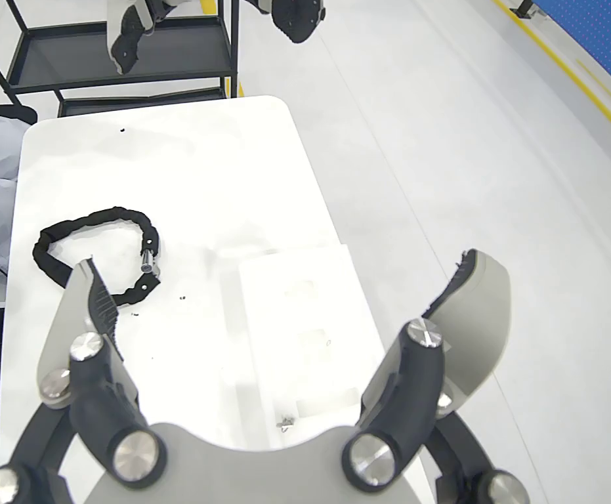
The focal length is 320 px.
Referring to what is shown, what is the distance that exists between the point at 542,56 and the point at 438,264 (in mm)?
2234

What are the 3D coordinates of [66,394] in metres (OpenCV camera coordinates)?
(-0.061, 0.037, 0.072)

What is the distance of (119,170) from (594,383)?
1.82 m

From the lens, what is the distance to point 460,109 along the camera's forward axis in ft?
6.23

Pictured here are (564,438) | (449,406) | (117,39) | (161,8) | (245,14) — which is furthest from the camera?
(245,14)

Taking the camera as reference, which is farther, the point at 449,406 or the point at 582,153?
the point at 582,153

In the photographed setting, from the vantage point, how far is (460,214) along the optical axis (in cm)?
154.3

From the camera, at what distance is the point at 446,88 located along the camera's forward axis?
77.34 inches

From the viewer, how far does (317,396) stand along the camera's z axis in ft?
1.54

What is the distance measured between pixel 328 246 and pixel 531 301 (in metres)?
1.26

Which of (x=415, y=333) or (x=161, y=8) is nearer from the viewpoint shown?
(x=415, y=333)

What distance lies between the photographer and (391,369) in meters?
0.08

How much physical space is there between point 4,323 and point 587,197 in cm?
246.3

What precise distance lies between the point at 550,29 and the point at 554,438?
10.084 feet

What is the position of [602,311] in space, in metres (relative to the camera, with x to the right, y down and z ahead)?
(1.320, 0.266, 1.461)

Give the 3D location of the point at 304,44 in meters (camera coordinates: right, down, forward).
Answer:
(-0.006, -1.277, 1.891)

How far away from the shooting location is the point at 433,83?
6.442ft

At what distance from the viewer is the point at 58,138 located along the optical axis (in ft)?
1.94

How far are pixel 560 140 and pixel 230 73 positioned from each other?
2.04m

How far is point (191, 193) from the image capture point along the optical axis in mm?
600

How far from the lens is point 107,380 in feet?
0.24

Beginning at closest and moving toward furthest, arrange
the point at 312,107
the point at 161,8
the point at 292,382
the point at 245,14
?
1. the point at 161,8
2. the point at 292,382
3. the point at 312,107
4. the point at 245,14

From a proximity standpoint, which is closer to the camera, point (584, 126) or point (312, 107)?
point (312, 107)
